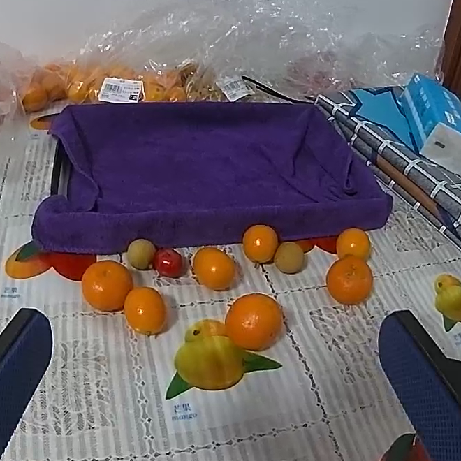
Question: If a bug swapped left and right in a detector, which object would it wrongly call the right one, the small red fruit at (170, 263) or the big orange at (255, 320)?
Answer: The small red fruit.

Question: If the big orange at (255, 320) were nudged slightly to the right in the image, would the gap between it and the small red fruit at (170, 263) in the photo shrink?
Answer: No.

